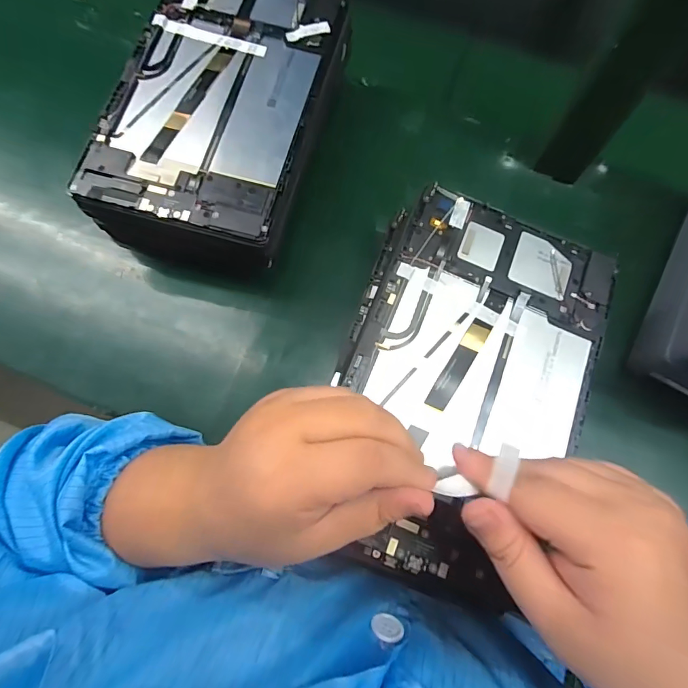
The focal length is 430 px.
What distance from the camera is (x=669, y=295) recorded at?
337mm

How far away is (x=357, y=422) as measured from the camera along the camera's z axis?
169 millimetres

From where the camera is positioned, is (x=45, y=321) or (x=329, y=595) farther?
(x=45, y=321)

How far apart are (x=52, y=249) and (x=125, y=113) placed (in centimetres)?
14.1

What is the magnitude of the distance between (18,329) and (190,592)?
276 millimetres

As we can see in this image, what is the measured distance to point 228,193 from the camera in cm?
30.2

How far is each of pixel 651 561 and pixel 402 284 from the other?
0.19m

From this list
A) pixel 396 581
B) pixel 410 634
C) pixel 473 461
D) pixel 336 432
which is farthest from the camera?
pixel 396 581

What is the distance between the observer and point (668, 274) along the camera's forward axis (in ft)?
1.18

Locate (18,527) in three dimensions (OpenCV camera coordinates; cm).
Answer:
(-16.6, 9.4, 21.7)

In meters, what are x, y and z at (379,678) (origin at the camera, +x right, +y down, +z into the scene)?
(0.017, 0.163, 0.207)

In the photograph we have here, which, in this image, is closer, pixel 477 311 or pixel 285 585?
pixel 285 585

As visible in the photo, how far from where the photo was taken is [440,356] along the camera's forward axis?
27.0cm

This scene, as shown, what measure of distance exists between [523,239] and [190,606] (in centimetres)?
29.7

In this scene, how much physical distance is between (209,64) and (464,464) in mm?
347

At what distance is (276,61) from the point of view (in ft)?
1.11

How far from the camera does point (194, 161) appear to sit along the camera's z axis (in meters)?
0.31

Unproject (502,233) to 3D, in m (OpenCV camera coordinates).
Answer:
(0.111, -0.077, 0.299)

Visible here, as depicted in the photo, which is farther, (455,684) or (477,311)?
(477,311)

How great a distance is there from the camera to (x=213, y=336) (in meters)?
0.35

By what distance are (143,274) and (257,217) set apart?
0.14 metres

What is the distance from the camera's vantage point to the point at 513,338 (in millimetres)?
278

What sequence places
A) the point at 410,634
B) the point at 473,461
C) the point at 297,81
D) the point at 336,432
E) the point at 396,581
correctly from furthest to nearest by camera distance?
the point at 297,81 > the point at 396,581 > the point at 410,634 > the point at 473,461 > the point at 336,432
